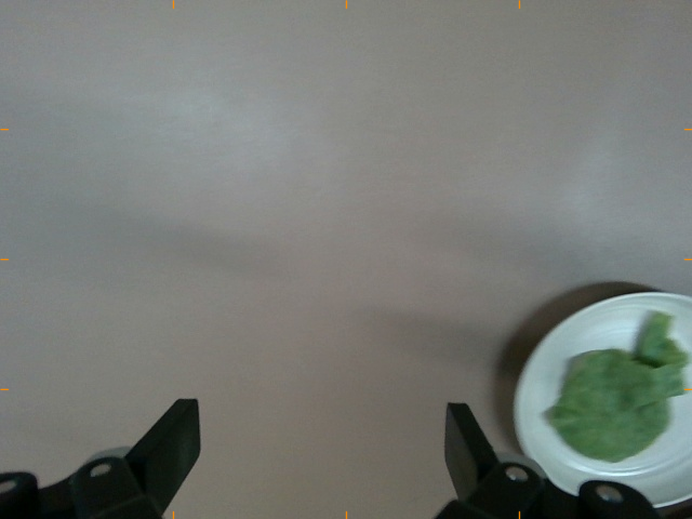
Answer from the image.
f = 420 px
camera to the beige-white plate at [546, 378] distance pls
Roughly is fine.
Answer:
36 centimeters
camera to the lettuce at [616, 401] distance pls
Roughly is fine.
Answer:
36 centimeters
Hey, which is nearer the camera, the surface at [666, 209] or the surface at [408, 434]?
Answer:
the surface at [666, 209]
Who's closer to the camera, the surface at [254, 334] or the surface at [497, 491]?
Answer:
the surface at [497, 491]
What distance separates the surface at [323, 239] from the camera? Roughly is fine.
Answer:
37 centimeters
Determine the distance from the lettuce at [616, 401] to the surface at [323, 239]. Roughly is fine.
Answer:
29 centimeters
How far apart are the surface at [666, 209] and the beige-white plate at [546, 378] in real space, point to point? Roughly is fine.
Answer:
17 centimeters
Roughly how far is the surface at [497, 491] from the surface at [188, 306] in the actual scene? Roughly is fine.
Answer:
34 centimeters
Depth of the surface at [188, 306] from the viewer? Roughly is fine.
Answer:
39 centimeters
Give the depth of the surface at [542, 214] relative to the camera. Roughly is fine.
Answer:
35 centimeters
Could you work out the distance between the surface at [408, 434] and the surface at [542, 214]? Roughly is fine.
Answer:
23 centimeters
